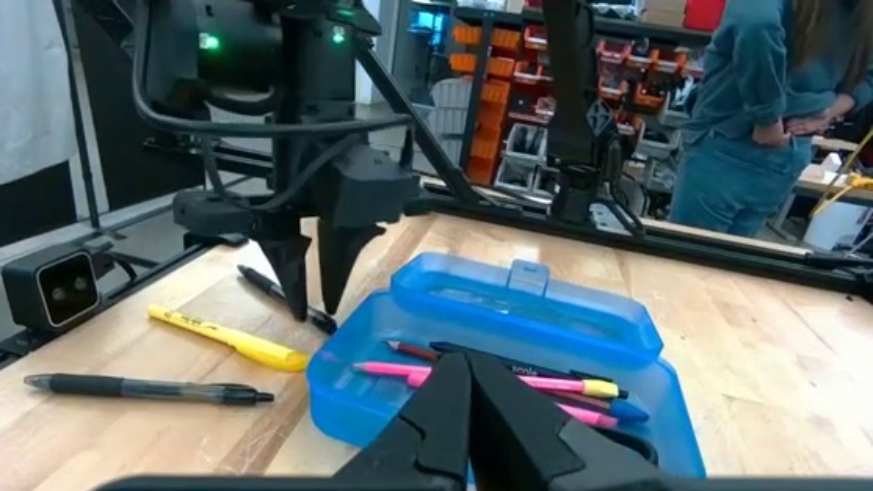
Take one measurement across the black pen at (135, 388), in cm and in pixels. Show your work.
Real span ~ 14.6 cm
Edge pixels: (24, 381), (272, 397)
Span in the image = sqrt((272 - 24)**2 + (397 - 381)**2) = 249 px
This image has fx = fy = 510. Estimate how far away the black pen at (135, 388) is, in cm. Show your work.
Depth = focal length * real span / span in the image = 510 * 14.6 / 249 = 29.9 cm
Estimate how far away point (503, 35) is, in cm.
236.2
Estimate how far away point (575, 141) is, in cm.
61.8
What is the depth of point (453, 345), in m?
0.385
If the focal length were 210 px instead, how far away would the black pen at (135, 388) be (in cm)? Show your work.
Depth = focal length * real span / span in the image = 210 * 14.6 / 249 = 12.3 cm
